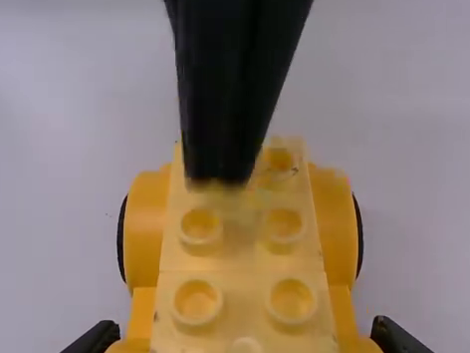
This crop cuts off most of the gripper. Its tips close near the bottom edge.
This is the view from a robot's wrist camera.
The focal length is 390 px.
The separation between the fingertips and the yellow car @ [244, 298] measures 0.03 metres.
